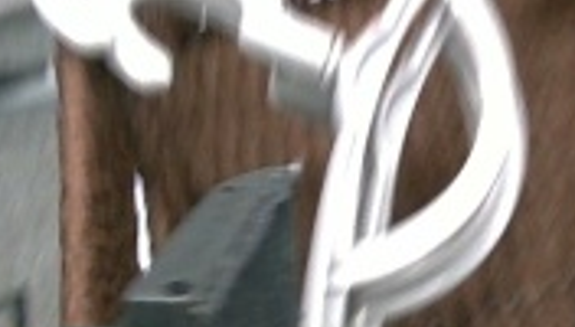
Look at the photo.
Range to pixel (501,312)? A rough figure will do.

24 cm

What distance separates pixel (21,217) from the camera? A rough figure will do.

113 cm

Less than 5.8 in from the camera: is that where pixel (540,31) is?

no

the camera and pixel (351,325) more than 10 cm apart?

yes

